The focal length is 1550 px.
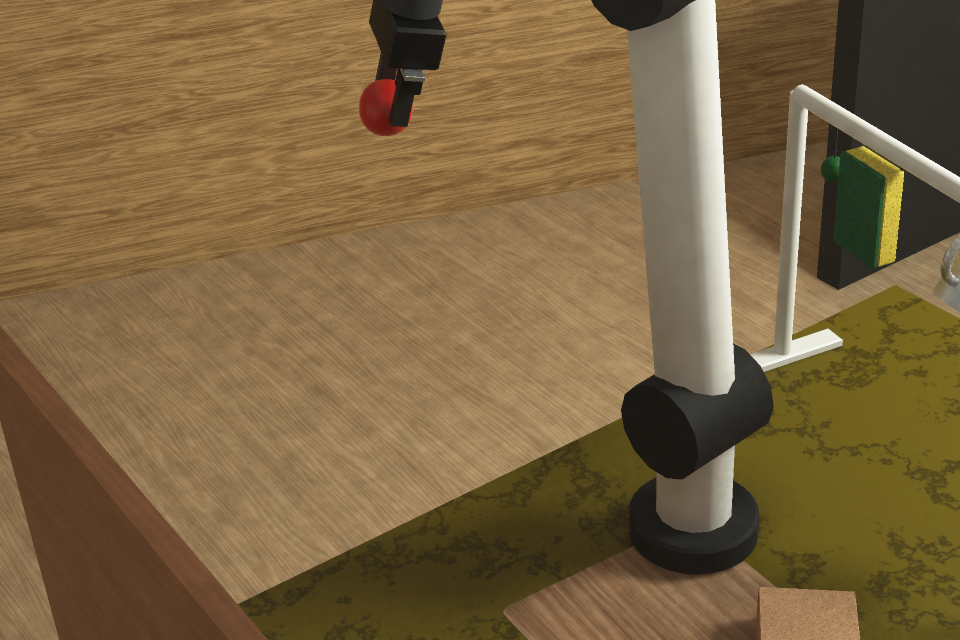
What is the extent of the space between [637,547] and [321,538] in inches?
51.01

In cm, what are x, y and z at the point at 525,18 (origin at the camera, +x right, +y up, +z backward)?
(10.6, 70.6, -362.2)

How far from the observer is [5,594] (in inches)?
107.80

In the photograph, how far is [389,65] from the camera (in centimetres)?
167.2

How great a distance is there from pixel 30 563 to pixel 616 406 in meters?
1.166

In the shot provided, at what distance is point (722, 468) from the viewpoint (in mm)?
1560

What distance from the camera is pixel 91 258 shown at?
11.827 feet

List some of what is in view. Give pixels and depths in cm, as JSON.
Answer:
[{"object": "ball", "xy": [830, 169], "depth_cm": 168.8}]

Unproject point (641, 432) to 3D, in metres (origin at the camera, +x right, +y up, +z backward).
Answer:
(0.162, -0.113, -1.551)

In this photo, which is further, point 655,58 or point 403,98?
point 403,98

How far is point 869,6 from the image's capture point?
3093mm

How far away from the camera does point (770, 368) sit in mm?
1891

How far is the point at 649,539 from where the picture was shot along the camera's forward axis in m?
1.595

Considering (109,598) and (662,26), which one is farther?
(662,26)

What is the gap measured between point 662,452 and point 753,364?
0.416 ft

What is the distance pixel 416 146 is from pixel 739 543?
2.259m

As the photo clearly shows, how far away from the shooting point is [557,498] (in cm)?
170.8

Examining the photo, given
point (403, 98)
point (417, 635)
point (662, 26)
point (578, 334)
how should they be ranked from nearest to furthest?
point (662, 26)
point (417, 635)
point (403, 98)
point (578, 334)
